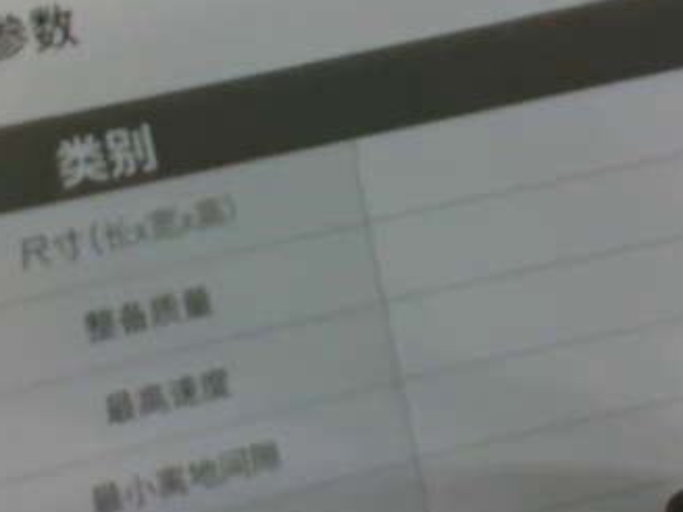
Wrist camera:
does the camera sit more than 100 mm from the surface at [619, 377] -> Yes
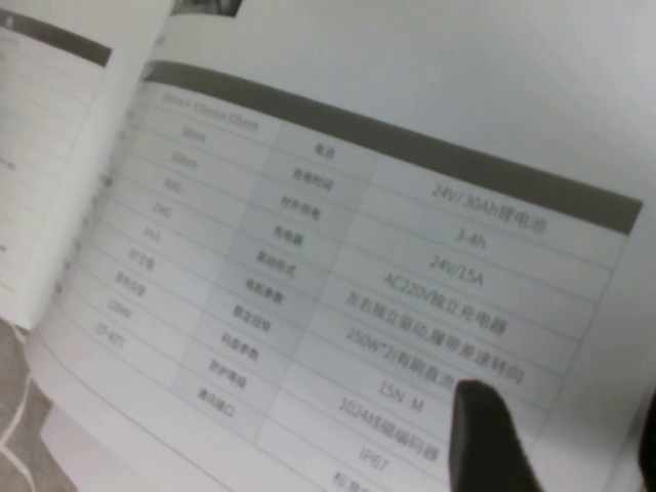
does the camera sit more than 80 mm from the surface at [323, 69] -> Yes
